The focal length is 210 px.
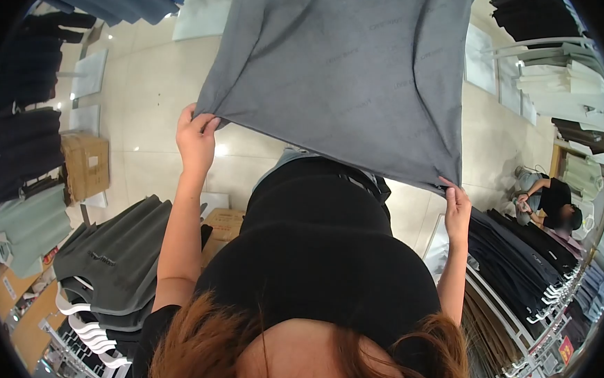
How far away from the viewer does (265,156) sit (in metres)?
1.258

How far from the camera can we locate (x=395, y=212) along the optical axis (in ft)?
4.207

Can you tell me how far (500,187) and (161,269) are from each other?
2273 mm

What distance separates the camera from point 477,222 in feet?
3.445

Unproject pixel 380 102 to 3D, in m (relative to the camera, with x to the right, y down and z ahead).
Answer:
(0.156, -0.171, 0.378)

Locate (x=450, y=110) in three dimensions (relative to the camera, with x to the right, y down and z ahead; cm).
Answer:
(31.5, -16.7, 34.9)

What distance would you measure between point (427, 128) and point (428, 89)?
0.082 m

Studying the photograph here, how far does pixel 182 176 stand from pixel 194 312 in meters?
0.241

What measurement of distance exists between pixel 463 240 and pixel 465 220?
0.121ft

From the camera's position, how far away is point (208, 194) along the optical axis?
1.365 m

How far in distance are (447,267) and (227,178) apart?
1.301 meters

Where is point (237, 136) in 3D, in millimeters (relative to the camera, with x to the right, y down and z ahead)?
(-409, -331, 1275)

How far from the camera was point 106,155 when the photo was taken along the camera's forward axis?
3.704 ft

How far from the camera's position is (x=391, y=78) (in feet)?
1.191

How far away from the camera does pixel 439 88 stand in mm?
343

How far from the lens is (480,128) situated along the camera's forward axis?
127.5 centimetres

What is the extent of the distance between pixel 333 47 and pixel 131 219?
2.906 feet

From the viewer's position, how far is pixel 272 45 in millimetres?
333
